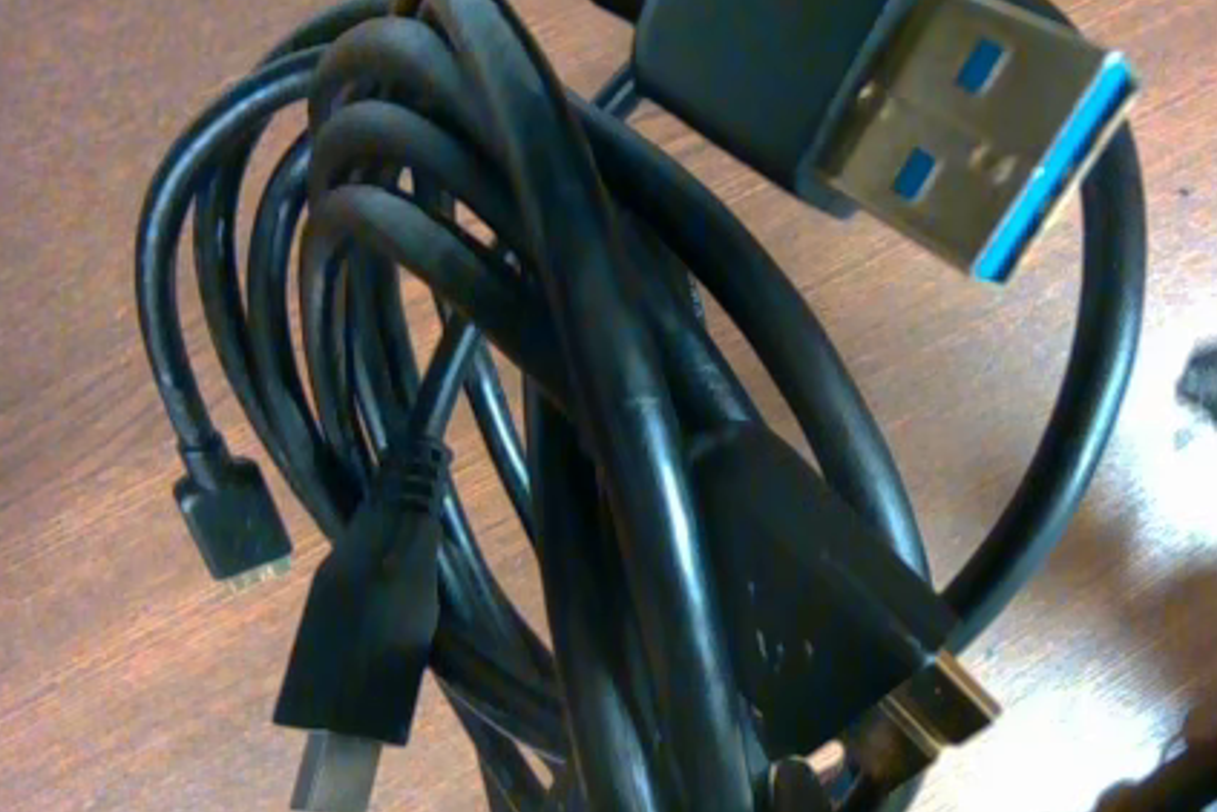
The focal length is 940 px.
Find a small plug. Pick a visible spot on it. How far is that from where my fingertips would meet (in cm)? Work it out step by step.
Where the fingertips would meet: at (697, 811), depth ≈ 9.5 cm
Small plug: at (369, 611), depth ≈ 12.0 cm
Forward = object depth - fingertip depth = 12.0 - 9.5 = 2.5 cm
Right of the fingertips ≈ -4.3 cm
Down from the fingertips ≈ -1.7 cm
Total distance = sqrt(forward^2 + right^2 + down^2) = sqrt(2.5^2 + (-4.3)^2 + (-1.7)^2) = 5.3 cm
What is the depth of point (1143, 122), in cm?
39.4
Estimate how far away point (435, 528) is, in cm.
13.1
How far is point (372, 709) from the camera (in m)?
0.118
